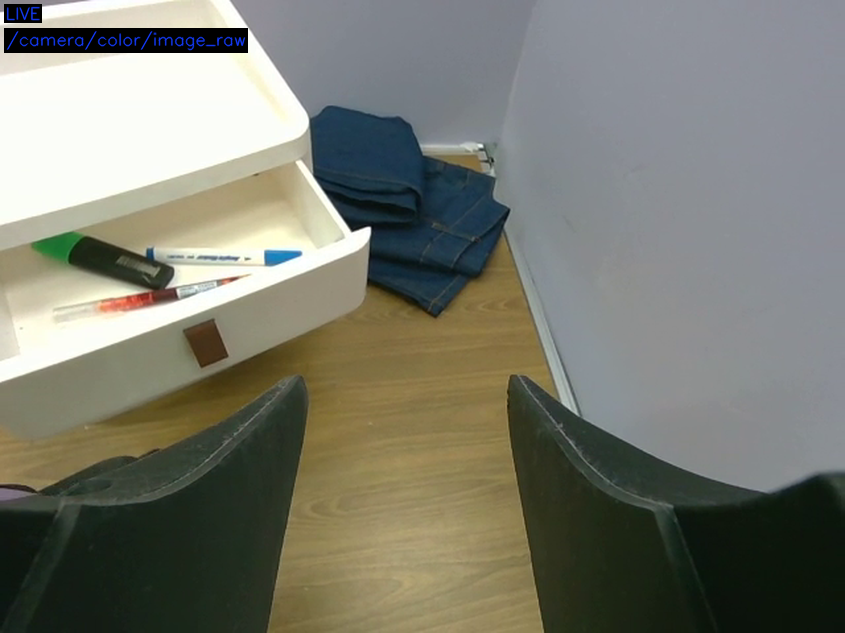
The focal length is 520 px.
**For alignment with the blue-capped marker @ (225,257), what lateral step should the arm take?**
Maybe 15.7 cm to the left.

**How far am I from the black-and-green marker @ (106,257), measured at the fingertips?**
Roughly 35.1 cm.

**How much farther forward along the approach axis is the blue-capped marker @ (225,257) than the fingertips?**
23.1 cm ahead.

